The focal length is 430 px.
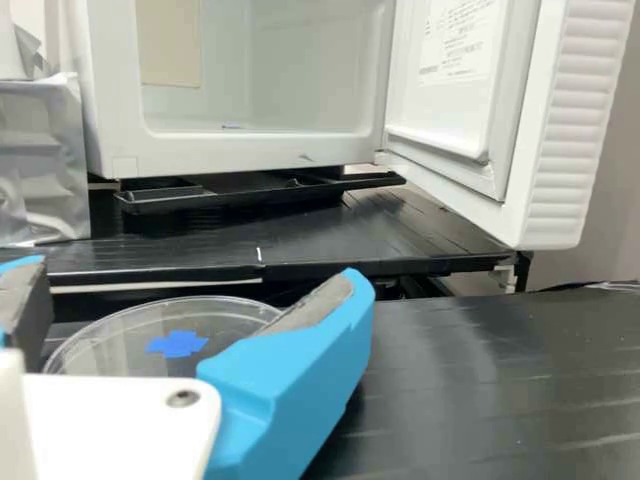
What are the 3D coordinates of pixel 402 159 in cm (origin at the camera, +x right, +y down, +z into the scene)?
(8.1, -8.3, 44.9)

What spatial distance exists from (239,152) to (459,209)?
218 mm

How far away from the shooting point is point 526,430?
150mm

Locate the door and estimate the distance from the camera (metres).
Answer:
[575,120], 0.200 metres

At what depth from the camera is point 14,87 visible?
28.9cm

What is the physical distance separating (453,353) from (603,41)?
150mm

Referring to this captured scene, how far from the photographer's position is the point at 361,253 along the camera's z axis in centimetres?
31.2

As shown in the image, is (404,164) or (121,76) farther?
(404,164)

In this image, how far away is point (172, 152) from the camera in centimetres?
37.1

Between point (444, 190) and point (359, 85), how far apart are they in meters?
0.258

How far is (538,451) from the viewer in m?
0.142

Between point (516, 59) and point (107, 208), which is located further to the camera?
point (107, 208)

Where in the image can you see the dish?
[110, 338]

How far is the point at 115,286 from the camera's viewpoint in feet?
0.919

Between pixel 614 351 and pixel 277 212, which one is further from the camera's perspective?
pixel 277 212

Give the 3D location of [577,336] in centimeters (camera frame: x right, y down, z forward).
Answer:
(11.8, 4.5, 20.6)

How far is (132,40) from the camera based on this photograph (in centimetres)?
33.2

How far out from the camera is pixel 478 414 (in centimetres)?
15.7

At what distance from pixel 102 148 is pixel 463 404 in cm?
31.0
